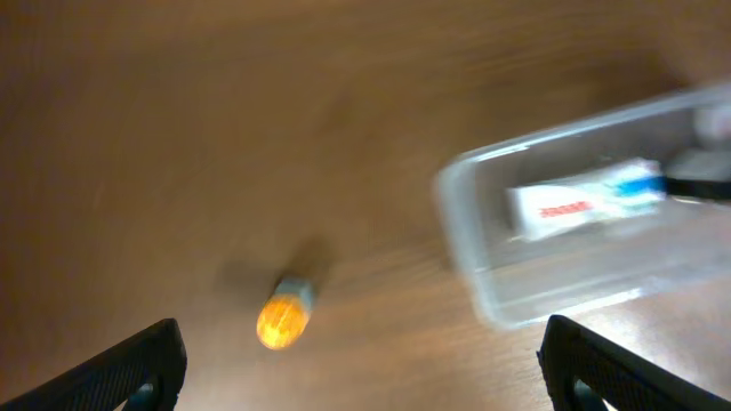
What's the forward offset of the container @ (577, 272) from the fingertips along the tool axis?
Roughly 23.2 centimetres.

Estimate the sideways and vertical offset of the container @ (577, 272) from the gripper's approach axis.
21.0 centimetres to the right; 14.9 centimetres down.

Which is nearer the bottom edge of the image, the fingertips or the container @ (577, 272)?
The fingertips.

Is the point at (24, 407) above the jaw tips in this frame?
No.

